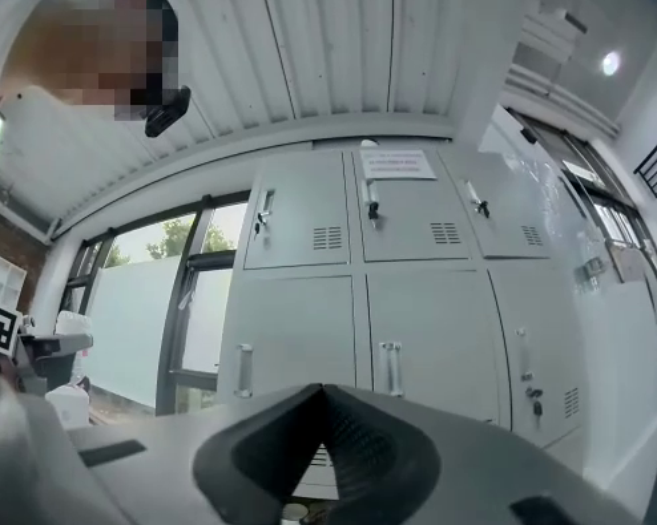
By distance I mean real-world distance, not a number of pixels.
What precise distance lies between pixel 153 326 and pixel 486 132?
9.616 feet

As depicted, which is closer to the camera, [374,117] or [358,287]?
[358,287]

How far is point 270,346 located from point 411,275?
0.33 meters

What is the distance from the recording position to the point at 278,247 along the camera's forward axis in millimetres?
478

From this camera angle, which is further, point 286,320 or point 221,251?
point 221,251

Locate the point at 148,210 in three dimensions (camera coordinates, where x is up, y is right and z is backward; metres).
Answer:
(0.602, -1.923, -1.722)

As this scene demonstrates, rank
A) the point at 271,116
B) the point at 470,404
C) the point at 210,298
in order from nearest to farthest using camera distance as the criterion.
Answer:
the point at 470,404, the point at 210,298, the point at 271,116

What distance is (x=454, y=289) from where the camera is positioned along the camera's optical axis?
381mm

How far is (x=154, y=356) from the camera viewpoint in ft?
3.55

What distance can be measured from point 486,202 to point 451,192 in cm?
10.1

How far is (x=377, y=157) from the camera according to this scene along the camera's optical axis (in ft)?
1.97

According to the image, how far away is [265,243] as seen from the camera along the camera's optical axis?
48.9 cm

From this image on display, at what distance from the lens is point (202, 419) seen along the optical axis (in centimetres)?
5.5

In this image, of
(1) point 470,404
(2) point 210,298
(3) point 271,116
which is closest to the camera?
(1) point 470,404

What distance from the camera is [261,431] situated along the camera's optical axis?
2.26 inches

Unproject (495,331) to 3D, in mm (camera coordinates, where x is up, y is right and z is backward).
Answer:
(-134, 344, -328)

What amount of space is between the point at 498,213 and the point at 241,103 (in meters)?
1.76

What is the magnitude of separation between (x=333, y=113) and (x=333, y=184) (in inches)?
50.59

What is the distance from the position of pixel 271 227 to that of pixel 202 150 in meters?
1.52

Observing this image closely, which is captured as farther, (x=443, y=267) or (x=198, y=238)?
(x=198, y=238)

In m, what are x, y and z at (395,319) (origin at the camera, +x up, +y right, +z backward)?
(-0.109, 0.130, -0.368)

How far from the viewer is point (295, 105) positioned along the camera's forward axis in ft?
4.40

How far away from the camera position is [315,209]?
1.709 ft
